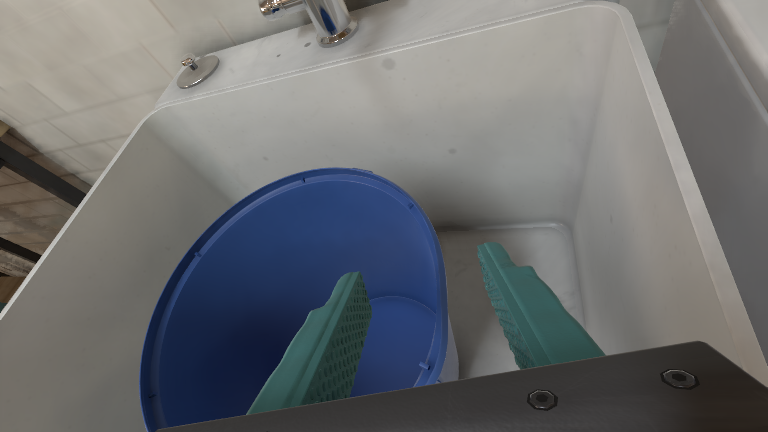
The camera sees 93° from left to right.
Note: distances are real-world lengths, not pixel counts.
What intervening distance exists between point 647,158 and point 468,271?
0.33m

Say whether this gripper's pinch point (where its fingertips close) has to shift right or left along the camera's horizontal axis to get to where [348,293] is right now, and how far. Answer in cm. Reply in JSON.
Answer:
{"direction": "left", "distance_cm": 3.5}

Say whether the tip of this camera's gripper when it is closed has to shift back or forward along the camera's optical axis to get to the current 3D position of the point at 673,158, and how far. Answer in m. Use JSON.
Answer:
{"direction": "forward", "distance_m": 0.024}

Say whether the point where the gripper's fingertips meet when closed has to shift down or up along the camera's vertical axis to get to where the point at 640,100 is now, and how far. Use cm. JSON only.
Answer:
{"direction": "up", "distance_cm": 11.1}

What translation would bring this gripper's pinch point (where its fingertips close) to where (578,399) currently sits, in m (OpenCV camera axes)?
(0.012, -0.003, -0.124)

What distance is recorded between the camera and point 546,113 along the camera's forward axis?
0.40 meters

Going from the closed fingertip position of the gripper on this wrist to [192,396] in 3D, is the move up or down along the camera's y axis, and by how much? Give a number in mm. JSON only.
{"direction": "down", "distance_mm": 133}

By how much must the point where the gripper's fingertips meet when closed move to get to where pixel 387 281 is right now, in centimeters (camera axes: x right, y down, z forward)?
(-1.4, 6.3, 34.5)

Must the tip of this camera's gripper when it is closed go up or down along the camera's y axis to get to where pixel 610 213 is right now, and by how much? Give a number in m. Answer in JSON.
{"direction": "up", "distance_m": 0.034}

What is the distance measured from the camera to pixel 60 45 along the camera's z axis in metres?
0.58

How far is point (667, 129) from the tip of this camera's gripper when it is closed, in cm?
17.5

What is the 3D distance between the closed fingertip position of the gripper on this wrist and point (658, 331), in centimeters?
16.6

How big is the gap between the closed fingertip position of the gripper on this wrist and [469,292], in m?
0.37

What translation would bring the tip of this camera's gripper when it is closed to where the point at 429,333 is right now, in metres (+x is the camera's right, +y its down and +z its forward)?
(0.044, 0.132, 0.327)

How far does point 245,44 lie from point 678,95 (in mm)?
523

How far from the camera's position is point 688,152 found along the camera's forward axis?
344mm

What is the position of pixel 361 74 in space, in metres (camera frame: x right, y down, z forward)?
(-0.025, -0.154, 0.398)

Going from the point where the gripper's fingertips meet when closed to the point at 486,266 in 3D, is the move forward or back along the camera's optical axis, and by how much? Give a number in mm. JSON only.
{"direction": "back", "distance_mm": 32}

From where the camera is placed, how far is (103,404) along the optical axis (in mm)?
413

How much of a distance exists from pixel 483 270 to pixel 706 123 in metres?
0.29
